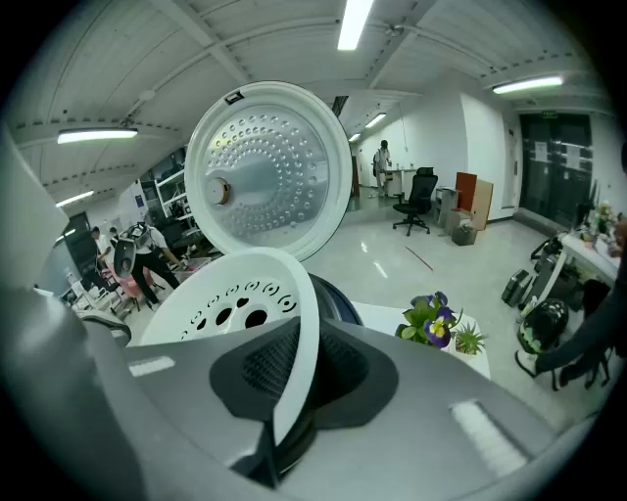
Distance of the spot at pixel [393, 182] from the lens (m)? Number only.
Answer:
3.49
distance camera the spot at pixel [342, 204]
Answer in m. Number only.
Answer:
0.17
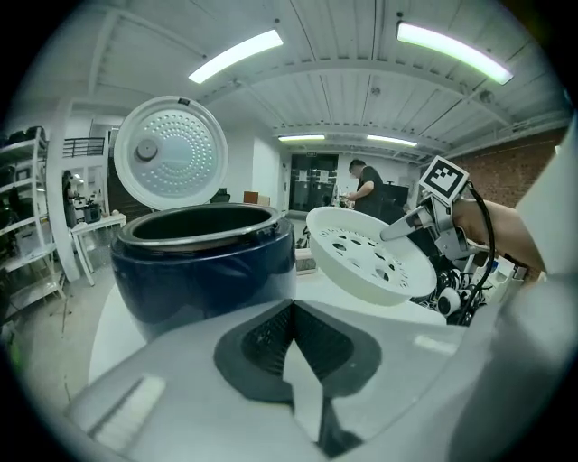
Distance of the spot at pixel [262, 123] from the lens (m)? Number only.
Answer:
2.98
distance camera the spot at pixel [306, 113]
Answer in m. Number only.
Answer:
2.46
